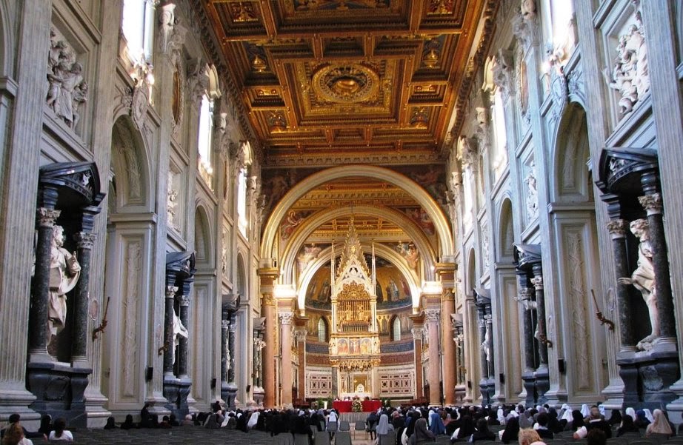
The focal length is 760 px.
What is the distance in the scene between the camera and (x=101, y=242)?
12.9 meters

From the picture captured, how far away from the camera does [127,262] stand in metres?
16.0

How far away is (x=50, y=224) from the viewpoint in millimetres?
10703

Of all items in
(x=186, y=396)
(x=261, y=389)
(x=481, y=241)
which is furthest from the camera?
(x=261, y=389)

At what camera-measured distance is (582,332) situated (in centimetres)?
1527

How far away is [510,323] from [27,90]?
15.5m

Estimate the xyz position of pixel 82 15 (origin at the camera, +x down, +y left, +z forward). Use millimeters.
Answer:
(-3410, 4257, 12445)

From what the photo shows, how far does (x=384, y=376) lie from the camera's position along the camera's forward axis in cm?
4909

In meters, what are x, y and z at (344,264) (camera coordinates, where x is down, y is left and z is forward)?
(2.56, -0.20, 45.97)

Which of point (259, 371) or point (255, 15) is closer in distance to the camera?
point (255, 15)

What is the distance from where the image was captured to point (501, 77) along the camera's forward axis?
67.1ft

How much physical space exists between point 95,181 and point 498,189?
1335cm

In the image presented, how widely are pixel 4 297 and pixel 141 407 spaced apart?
6.32 meters

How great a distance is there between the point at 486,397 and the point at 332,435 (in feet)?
18.6

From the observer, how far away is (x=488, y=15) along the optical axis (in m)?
20.9

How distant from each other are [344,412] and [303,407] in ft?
18.0

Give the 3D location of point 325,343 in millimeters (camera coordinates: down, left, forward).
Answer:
(8226, 1078, 51250)

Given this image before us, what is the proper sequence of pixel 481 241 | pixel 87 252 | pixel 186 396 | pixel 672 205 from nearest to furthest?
pixel 672 205
pixel 87 252
pixel 186 396
pixel 481 241

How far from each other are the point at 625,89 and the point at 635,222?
2190 mm

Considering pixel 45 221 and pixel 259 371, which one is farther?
pixel 259 371

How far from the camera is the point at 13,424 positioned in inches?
260

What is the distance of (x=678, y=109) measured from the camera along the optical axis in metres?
9.70

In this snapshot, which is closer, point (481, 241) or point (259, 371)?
point (481, 241)
